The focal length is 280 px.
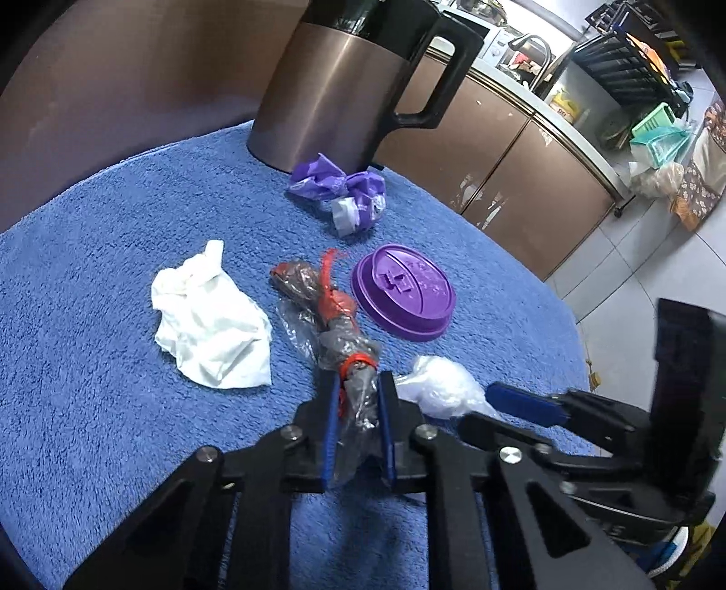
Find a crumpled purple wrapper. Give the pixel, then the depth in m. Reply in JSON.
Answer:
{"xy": [340, 186], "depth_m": 0.208}

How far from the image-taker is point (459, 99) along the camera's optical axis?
70.1 centimetres

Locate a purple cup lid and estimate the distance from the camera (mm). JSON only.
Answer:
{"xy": [403, 290], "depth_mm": 190}

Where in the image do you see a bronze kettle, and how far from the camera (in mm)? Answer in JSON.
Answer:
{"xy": [344, 81], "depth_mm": 201}

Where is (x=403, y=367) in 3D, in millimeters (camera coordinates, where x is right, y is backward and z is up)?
(28, -172, -39)

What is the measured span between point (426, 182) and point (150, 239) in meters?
0.982

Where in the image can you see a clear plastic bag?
[442,386]

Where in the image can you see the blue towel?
(91, 317)

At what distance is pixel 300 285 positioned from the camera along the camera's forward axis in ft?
0.521

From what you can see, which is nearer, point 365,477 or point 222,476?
point 222,476

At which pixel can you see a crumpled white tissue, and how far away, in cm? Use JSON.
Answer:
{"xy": [210, 317], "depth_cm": 11.5}

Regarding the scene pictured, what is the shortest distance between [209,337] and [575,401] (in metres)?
0.216

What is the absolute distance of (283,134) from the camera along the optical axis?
24.0cm

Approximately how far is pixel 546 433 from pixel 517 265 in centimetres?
26.3

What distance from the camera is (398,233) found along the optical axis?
269mm

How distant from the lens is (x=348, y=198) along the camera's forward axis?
8.12 inches

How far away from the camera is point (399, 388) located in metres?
0.138

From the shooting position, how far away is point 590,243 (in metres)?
0.758

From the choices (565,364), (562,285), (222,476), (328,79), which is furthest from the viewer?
(562,285)

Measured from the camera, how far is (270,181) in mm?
242

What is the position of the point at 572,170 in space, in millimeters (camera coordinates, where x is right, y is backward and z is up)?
(745, -673, 471)

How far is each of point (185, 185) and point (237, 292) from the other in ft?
0.489

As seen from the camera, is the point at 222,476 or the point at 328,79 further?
the point at 328,79
